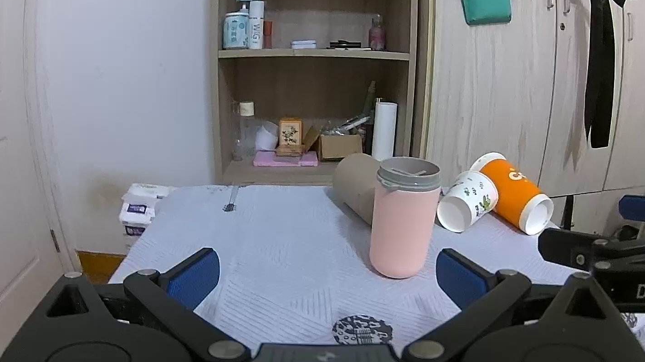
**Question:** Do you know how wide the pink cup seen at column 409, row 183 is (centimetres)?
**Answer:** about 6.0 centimetres

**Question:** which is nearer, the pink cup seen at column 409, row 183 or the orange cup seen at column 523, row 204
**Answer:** the pink cup

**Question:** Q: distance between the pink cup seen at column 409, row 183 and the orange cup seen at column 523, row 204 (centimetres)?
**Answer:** about 23.4 centimetres

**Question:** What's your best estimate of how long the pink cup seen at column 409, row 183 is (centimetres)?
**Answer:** about 12.4 centimetres

